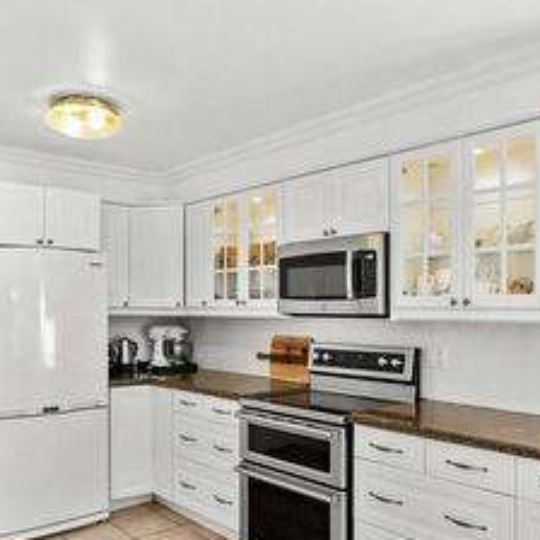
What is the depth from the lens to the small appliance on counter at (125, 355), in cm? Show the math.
Edge pixels: (123, 335), (123, 374)
Actual span across the line of sight ≈ 28.5 cm
Span in pixels = 374 − 335 = 39 px
Focal length ≈ 610 px
Distance from the camera = focal length × actual span ÷ span in pixels = 610 × 28.5 ÷ 39 = 445.8 cm
